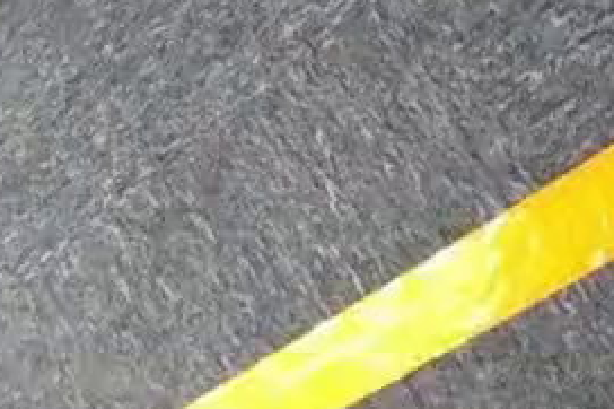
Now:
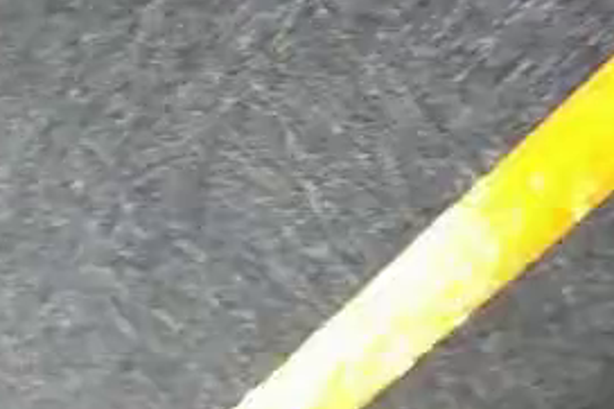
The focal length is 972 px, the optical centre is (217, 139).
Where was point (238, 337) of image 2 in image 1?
[234, 319]
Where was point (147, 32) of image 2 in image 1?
[192, 3]
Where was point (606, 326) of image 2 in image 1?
[601, 377]
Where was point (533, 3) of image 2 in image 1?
[590, 46]
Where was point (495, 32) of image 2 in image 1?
[545, 68]
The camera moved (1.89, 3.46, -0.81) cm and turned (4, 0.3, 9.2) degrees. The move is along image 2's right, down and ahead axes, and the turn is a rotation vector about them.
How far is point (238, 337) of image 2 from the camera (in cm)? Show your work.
Match in image 1: (234, 319)
Lens distortion: small
Without the rotation = (234, 319) rotated by (-4, -0.3, -9.2) degrees = (264, 385)
Parallax in y = 385 - 337 = 48 px
Pixels from centre = 385 - 139 = 246 px
Depth = (focal length * move down - pixels from centre * move ahead) / parallax = (972 * 3.46 - 246 * (-0.81)) / 48 = (3363.12 - (-199.26)) / 48 = 3562.38 / 48 = 74.2 cm
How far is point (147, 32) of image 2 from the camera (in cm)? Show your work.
Match in image 1: (192, 3)
Lens distortion: small
Without the rotation = (192, 3) rotated by (-4, -0.3, -9.2) degrees = (171, 77)
Parallax in y = 77 - 32 = 45 px
Pixels from centre = 77 - 139 = -62 px
Depth = (focal length * move down - pixels from centre * move ahead) / parallax = (972 * 3.46 - (-62) * (-0.81)) / 45 = (3363.12 - 50.22) / 45 = 3312.9 / 45 = 73.6 cm
